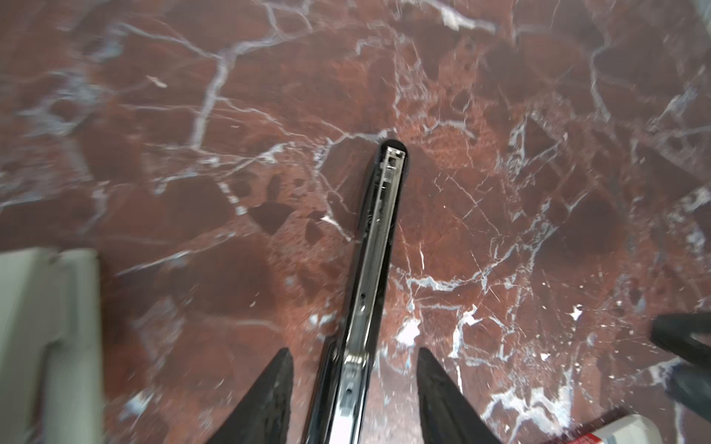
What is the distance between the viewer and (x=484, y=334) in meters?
0.20

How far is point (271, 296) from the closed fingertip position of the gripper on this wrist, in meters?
0.10

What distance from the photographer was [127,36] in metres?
0.19

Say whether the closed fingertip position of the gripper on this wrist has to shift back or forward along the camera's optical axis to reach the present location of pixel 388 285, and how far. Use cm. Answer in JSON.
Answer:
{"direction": "forward", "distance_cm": 9.7}

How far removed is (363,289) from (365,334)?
0.03 meters

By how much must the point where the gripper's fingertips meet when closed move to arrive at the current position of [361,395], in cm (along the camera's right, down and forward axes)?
(0.5, 4.6, 5.4)

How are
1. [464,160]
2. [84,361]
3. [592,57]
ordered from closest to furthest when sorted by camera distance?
[84,361], [464,160], [592,57]

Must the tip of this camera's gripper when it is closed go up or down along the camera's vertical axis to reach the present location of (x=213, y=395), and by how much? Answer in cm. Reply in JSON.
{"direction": "down", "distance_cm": 5.1}

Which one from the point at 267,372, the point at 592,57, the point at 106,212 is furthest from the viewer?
the point at 592,57

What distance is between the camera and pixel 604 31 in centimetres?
31.2

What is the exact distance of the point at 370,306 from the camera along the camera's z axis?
160mm

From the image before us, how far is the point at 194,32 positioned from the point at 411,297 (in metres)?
0.26

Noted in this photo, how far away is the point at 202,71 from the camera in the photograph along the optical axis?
197 millimetres

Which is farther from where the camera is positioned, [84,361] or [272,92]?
[272,92]

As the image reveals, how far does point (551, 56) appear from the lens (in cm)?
28.2

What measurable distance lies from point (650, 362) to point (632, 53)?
340mm

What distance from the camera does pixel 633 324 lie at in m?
0.23

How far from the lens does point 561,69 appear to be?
281 millimetres

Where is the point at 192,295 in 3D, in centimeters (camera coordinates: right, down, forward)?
(-10.6, 4.5, 16.4)

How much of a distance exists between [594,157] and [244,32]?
14.23 inches

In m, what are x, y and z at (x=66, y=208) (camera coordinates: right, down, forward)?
(-0.185, -0.008, 0.160)

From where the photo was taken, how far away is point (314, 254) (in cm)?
18.5

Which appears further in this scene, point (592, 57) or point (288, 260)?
point (592, 57)

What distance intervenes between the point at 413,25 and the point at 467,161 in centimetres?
14.2

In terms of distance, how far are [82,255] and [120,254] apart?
17mm

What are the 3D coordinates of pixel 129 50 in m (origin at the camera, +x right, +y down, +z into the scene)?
(-0.171, -0.121, 0.189)
